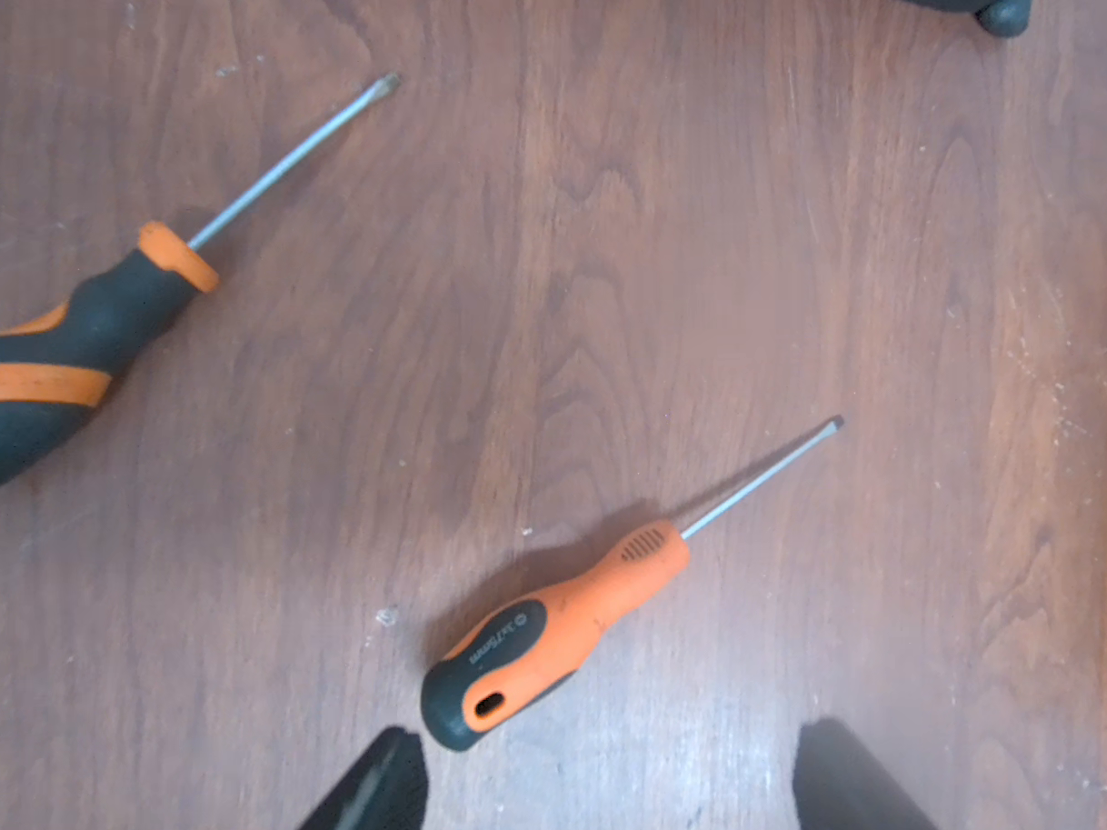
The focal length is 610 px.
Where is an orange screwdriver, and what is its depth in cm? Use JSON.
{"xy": [523, 650], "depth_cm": 16.2}
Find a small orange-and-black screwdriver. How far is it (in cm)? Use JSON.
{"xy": [21, 389], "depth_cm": 13.9}
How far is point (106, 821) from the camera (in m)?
0.158
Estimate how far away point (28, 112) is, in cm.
16.3
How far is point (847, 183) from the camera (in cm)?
22.1
